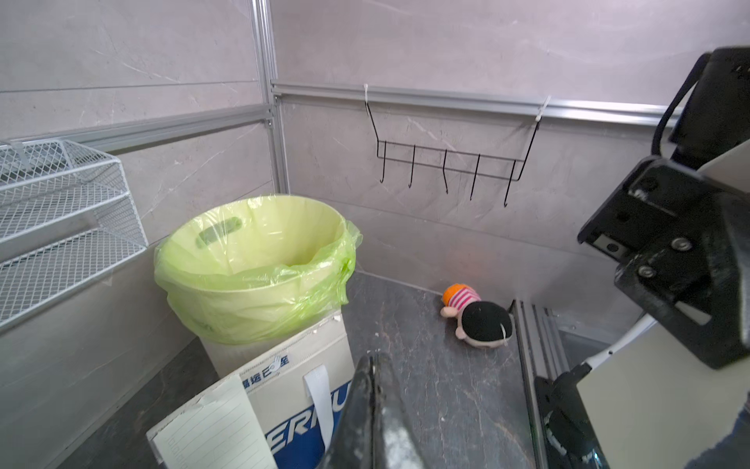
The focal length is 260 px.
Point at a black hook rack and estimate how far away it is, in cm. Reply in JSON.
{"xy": [386, 142], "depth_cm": 67.8}
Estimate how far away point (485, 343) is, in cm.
56.3
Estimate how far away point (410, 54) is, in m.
0.58
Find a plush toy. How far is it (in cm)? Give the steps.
Position in the image: (485, 323)
Edge pixels: (442, 299), (507, 339)
Span in pixels = √((507 − 442)² + (339 − 299)²) = 76 px
Real span ≈ 16.9 cm
Distance = focal length × real span / span in pixels = 260 × 16.9 / 76 = 57.8 cm
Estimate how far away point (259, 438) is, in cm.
26.5
